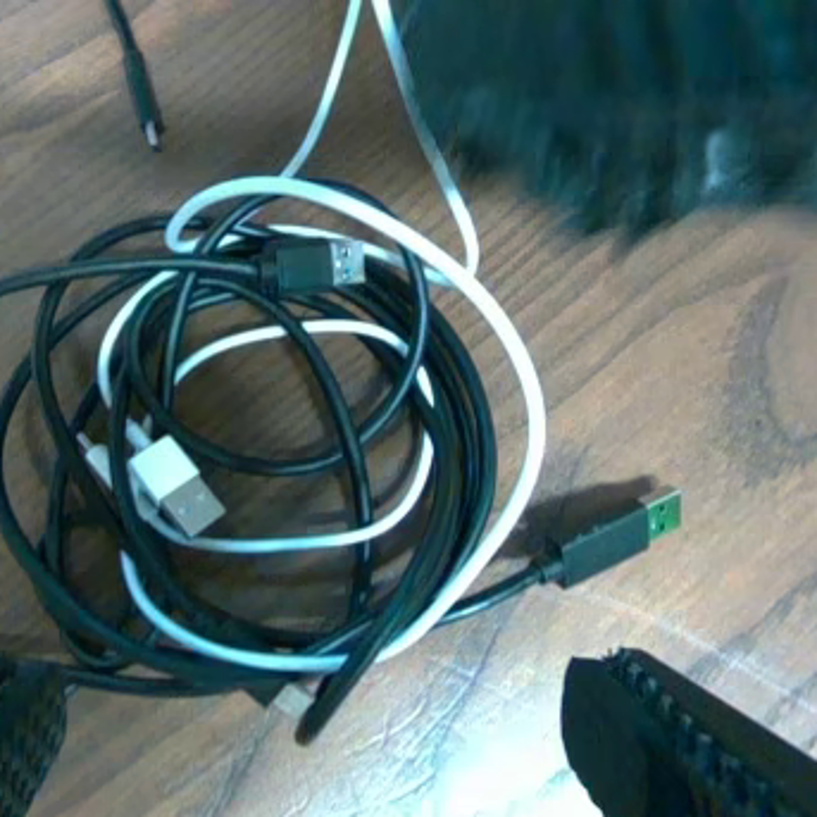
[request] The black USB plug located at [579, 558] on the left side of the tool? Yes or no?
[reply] No
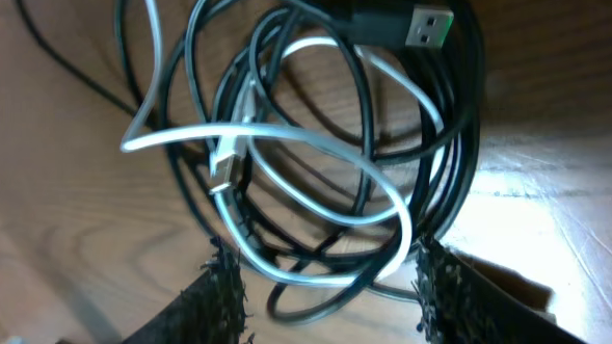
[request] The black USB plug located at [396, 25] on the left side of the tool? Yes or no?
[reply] No
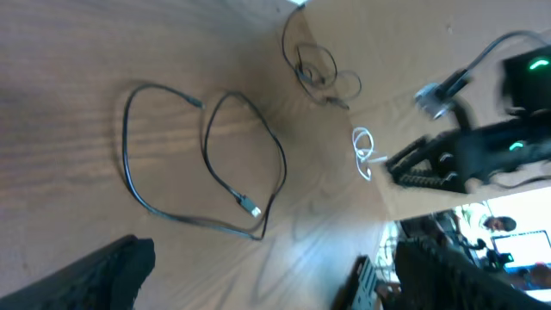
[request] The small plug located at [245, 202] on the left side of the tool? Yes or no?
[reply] Yes
